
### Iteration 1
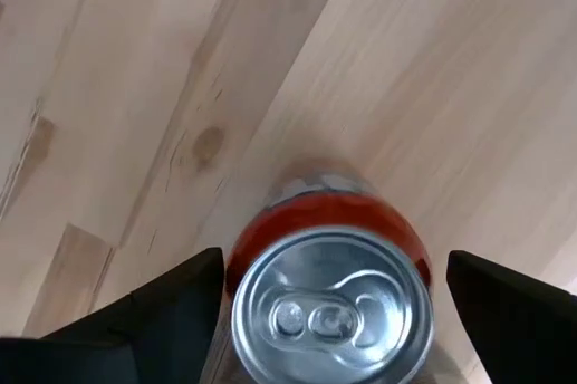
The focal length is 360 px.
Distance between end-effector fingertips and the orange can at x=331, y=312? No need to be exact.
About 0.02 metres

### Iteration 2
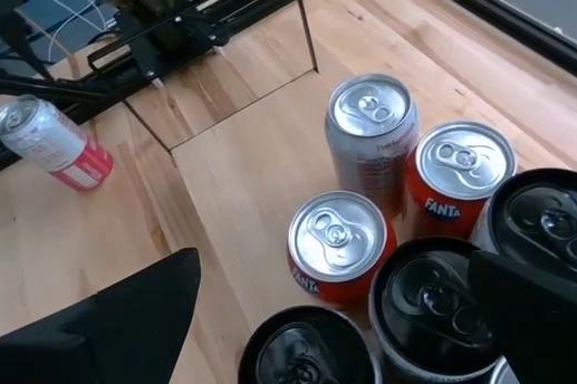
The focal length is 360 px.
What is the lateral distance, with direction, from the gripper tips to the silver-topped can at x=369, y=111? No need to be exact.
0.03 metres right
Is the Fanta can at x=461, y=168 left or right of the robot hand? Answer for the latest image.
Right
